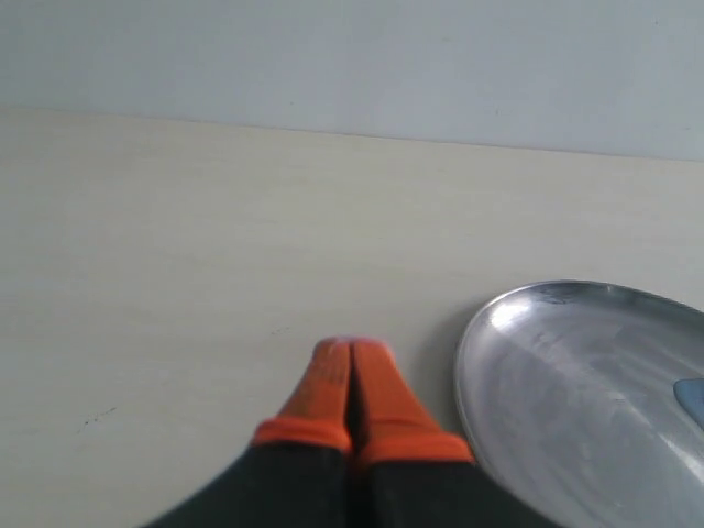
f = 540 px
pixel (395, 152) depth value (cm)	64.4
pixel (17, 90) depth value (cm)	63.7
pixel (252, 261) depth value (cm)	44.2
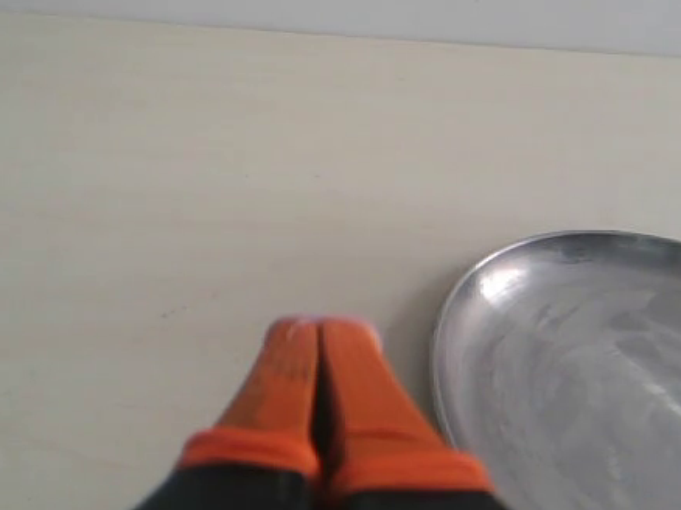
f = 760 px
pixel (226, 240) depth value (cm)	42.7
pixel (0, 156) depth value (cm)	46.1
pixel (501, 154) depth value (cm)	53.6
